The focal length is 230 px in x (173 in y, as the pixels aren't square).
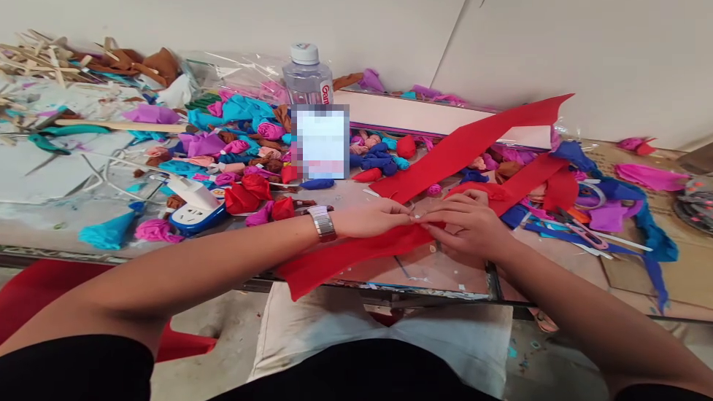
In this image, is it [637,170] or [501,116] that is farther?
[637,170]

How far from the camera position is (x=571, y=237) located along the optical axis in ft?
1.27

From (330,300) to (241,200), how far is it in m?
0.34

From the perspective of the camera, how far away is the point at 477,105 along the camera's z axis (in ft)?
1.76

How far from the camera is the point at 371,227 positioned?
0.922 feet

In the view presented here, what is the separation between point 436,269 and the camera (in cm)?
32.9

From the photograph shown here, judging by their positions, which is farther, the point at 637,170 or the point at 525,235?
the point at 637,170

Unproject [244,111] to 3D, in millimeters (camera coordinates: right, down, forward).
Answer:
(-218, -230, 488)

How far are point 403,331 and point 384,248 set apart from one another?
349mm

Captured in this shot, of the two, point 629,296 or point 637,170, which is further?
point 637,170

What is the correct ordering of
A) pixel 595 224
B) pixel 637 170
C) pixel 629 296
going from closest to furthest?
pixel 629 296
pixel 595 224
pixel 637 170

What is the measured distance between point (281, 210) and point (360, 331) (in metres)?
0.37

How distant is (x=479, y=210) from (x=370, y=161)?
22.6 centimetres

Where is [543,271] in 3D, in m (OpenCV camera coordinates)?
(0.234, 0.118, 0.260)

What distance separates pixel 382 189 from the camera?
1.412 ft

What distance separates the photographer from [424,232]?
12.78 inches

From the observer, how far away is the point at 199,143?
0.43 meters

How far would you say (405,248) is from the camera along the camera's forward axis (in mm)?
302

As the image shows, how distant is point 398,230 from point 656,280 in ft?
1.52

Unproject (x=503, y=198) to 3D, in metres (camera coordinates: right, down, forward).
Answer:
(0.271, -0.004, 0.402)

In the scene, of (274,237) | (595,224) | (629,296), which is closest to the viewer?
(274,237)

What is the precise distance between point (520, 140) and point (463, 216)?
377mm

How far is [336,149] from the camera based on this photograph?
41.3cm
